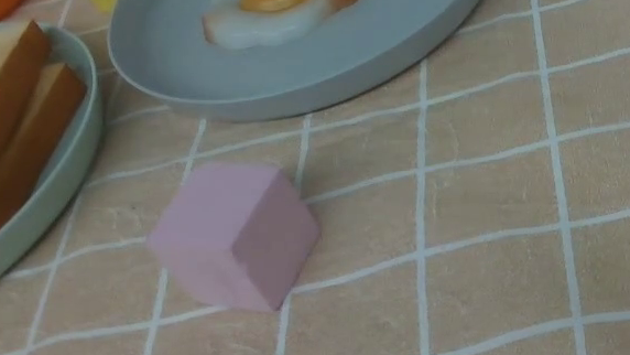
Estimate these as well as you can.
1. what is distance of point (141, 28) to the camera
The range from the camera to point (141, 28) is 475 millimetres.
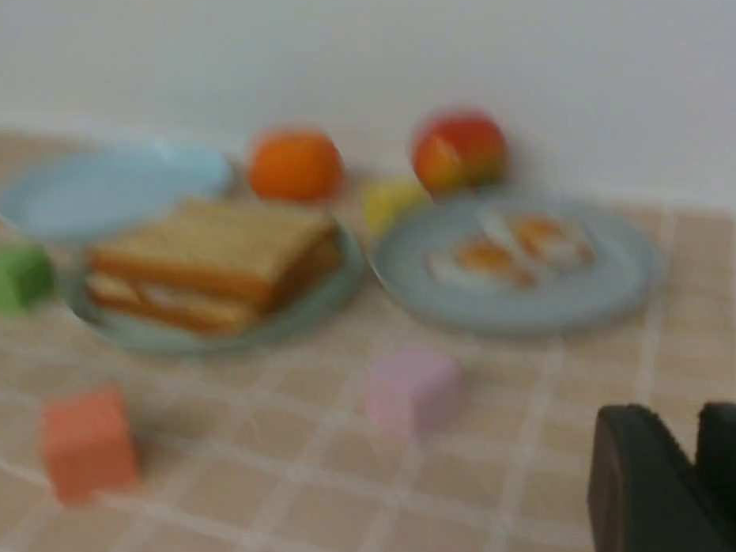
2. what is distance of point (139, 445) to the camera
The range from the camera to point (139, 445) is 356 millimetres.
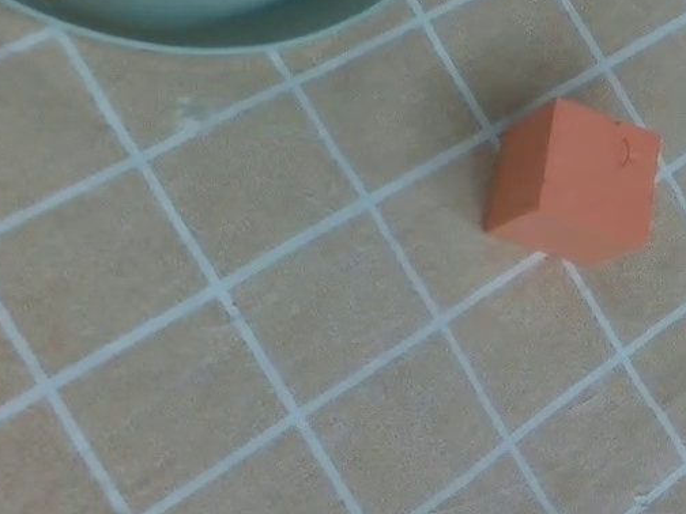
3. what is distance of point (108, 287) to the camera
The range from the camera to point (108, 287) is 323 millimetres.
